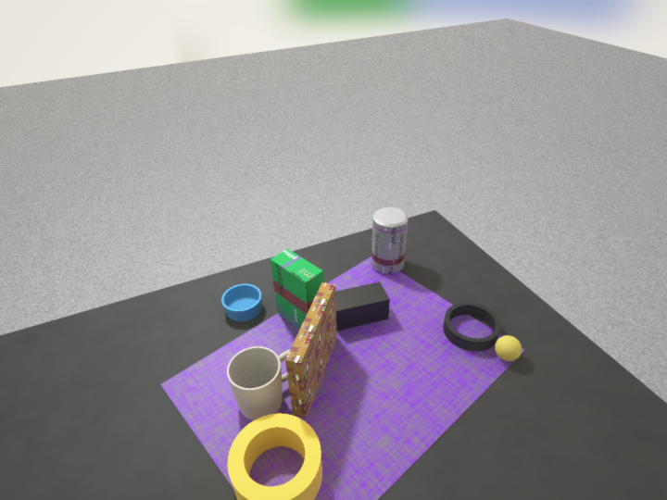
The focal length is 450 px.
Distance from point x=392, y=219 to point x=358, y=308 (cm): 18.3 cm
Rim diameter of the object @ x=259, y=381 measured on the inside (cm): 6.9 cm
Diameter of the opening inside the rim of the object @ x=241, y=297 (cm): 6.4 cm
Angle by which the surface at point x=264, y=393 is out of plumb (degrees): 2°
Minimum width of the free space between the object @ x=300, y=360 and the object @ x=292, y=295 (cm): 1.7 cm
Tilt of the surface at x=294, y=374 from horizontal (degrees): 90°
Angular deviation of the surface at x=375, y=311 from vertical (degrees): 0°
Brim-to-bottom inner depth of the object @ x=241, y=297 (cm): 2.4 cm
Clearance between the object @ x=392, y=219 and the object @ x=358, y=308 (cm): 7.4 cm
